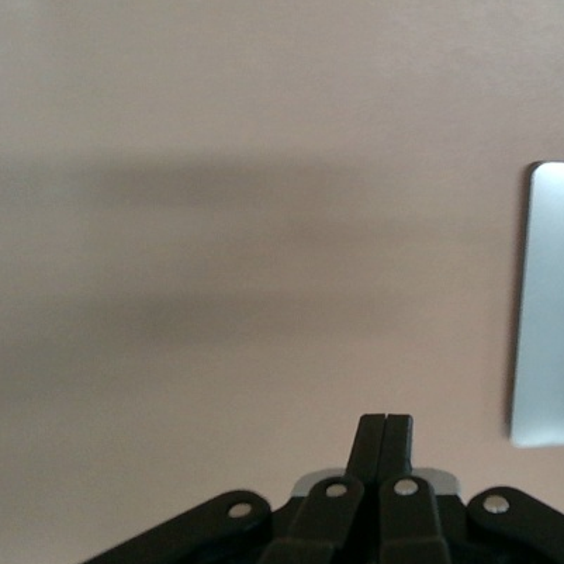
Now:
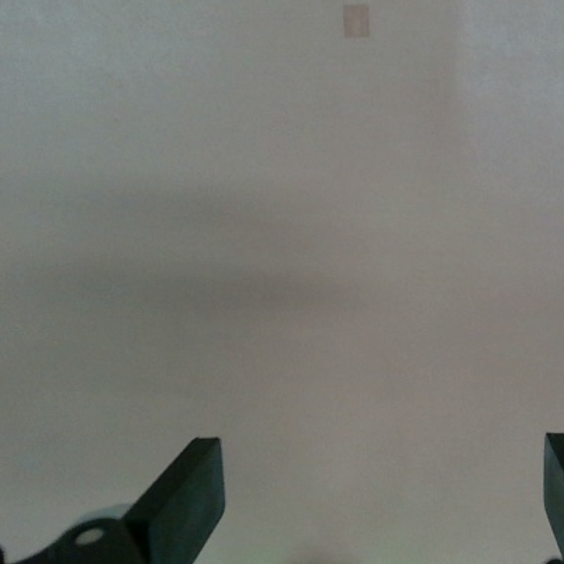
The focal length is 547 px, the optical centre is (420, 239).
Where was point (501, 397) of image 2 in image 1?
hidden
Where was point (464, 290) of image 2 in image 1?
[161, 379]
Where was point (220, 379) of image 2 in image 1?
out of view
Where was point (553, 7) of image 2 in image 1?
out of view
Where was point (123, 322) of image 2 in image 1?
out of view
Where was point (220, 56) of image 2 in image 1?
out of view
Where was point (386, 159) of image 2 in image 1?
out of view
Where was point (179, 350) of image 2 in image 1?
out of view
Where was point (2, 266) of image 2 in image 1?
out of view
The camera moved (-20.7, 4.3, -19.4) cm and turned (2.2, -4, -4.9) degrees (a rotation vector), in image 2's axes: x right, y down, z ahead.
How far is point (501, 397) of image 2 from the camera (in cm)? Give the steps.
Same point in image 1: hidden, so can't triangulate
Depth ≈ 60.4 cm
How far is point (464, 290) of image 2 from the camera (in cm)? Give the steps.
Same point in image 1: (161, 379)
Lens distortion: small
With the camera's turn undone = (161, 379) rotated by (-2.2, 4, 4.9) degrees = (193, 376)
Shift in x = 193 - 464 = -271 px
Pixels from centre = 193 - 420 = -227 px
Depth = (focal length * move right - pixels from centre * move ahead) / shift = (547 * (-20.7) - (-227) * (-19.4)) / (-271) = (-11322.9 - 4403.8) / (-271) = -15726.7 / (-271) = 58.0 cm
